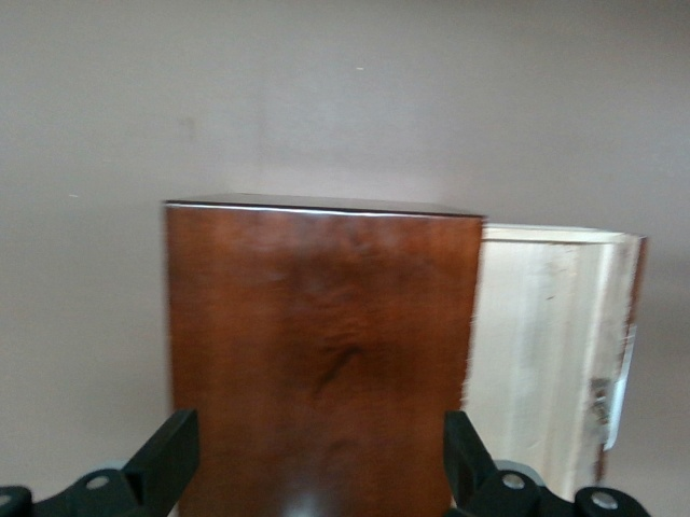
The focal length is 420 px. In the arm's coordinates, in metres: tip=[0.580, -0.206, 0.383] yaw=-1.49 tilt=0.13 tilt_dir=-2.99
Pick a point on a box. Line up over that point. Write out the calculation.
Box: at (325, 345)
Spot straight below the gripper: (333, 291)
Gap right in the image ≈ -0.009 m
Gap up in the image ≈ -0.046 m
Image right, in the arm's axes = (cos(yaw), sin(yaw)) = (cos(-1.49), sin(-1.49)) = (0.081, -0.997)
Image up, in the arm's axes = (-sin(yaw), cos(yaw)) = (0.997, 0.081)
Move = gap right × image right + gap up × image up = -0.009 × (0.081, -0.997) + (-0.046) × (0.997, 0.081) = (-0.047, 0.005) m
Target = tip + move = (0.580, -0.206) + (-0.047, 0.005) = (0.533, -0.201) m
Length of the move = √((-0.047)² + 0.005²) = 0.047 m
Lined up already (within 0.02 m)? 0.047 ≥ 0.02, so no
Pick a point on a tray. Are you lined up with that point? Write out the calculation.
Tray: at (550, 345)
Spot straight below the gripper: (333, 291)
Gap right in the image ≈ 0.232 m
Gap up in the image ≈ -0.093 m
Image right, in the arm's axes = (cos(yaw), sin(yaw)) = (cos(-1.49), sin(-1.49)) = (0.081, -0.997)
Image up, in the arm's axes = (-sin(yaw), cos(yaw)) = (0.997, 0.081)
Move = gap right × image right + gap up × image up = 0.232 × (0.081, -0.997) + (-0.093) × (0.997, 0.081) = (-0.074, -0.239) m
Target = tip + move = (0.580, -0.206) + (-0.074, -0.239) = (0.506, -0.445) m
Length of the move = √((-0.074)² + (-0.239)²) = 0.250 m
Lined up (within 0.02 m)? 0.250 ≥ 0.02, so no
